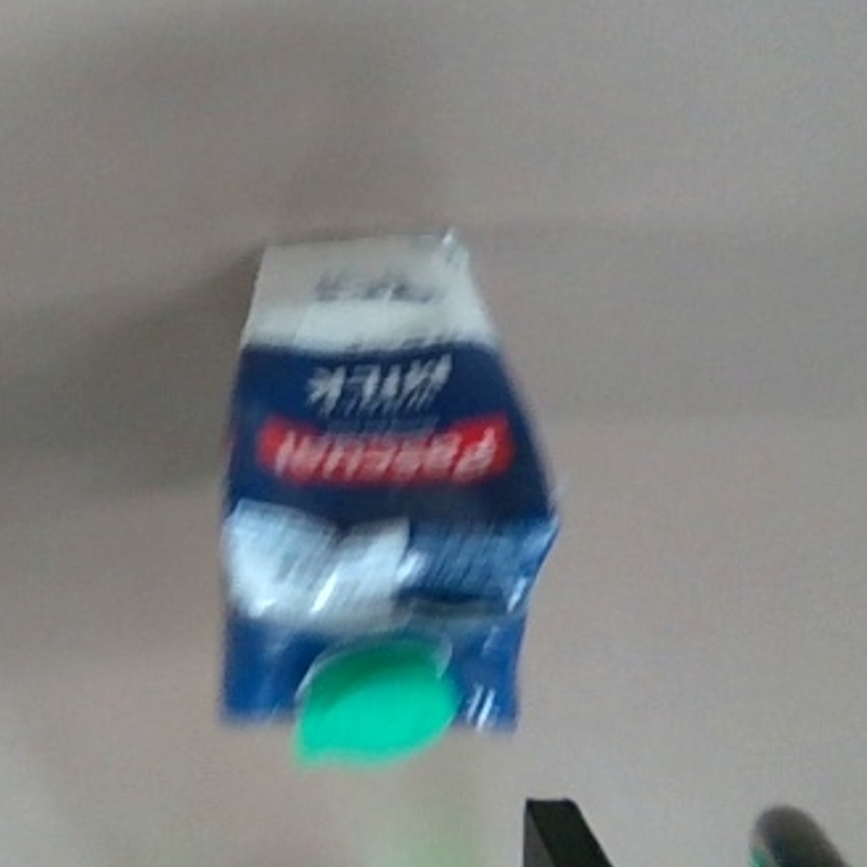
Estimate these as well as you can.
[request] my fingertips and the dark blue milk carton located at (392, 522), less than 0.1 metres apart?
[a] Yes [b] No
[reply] a
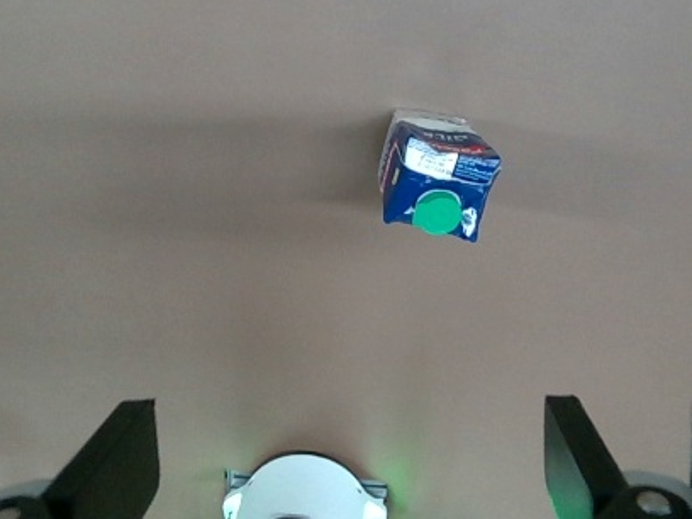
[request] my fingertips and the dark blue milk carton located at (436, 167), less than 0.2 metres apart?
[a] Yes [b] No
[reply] b
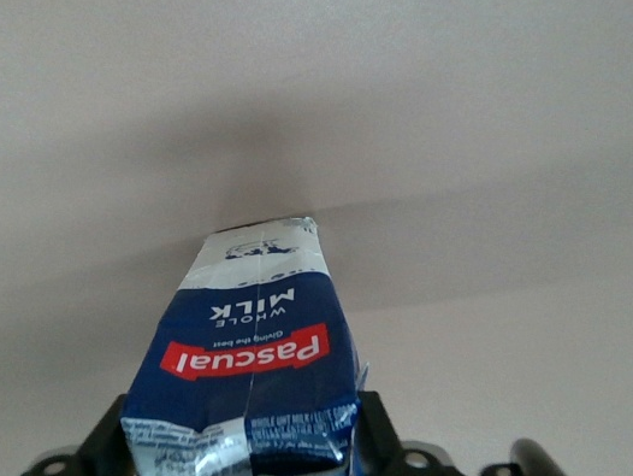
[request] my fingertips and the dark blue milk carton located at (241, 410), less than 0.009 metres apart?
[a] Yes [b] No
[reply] b
